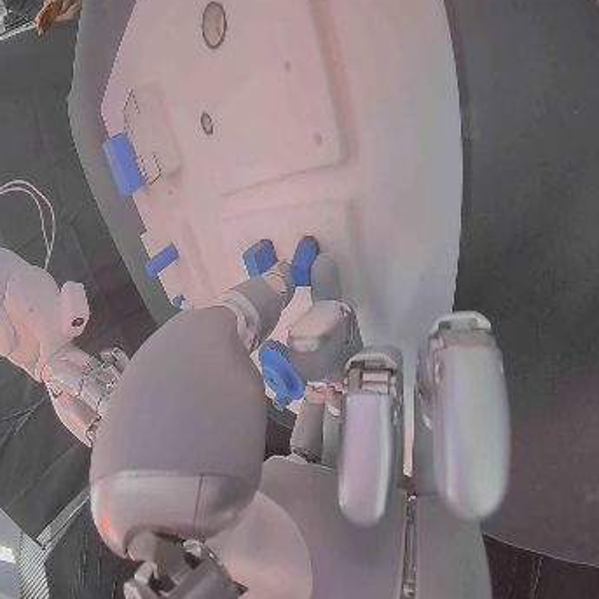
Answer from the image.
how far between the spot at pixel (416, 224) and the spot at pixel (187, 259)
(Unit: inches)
around 8.5 in
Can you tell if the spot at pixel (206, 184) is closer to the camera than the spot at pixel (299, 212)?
no
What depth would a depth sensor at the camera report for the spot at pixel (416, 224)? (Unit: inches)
around 3.9 in
